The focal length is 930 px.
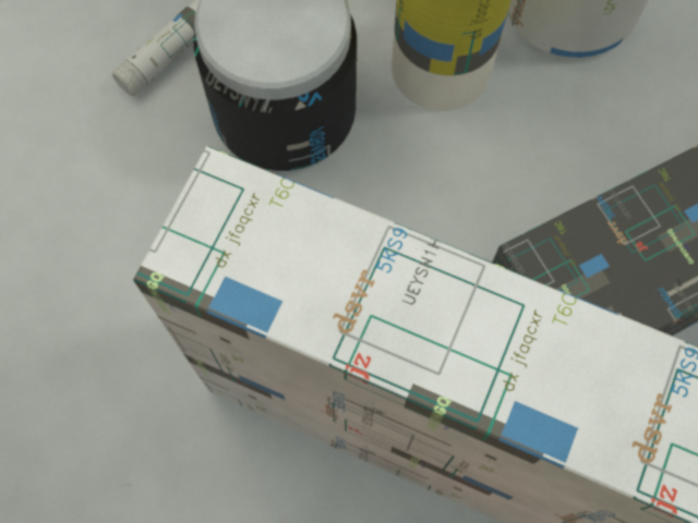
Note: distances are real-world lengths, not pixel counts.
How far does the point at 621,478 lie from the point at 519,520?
152 mm

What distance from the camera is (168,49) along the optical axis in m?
0.55

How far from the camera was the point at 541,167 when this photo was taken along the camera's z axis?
21.28 inches

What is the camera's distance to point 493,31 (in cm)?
48.7

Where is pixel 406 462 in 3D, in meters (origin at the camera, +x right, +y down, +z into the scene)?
(0.026, 0.092, 0.427)

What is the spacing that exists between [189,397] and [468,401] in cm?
22.8

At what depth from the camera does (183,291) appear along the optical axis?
12.52 inches

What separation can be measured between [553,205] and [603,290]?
0.346 feet

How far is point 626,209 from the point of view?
1.481 ft

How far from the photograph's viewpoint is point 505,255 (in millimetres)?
444

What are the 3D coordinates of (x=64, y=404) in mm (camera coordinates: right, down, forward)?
(-150, 76, 493)

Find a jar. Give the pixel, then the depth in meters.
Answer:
(278, 77), 0.452 meters

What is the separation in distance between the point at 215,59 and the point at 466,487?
23.5 cm

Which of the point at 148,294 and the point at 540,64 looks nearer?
the point at 148,294

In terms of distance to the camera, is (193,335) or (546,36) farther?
(546,36)

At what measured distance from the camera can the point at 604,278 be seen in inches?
17.30

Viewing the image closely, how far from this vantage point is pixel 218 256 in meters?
0.32
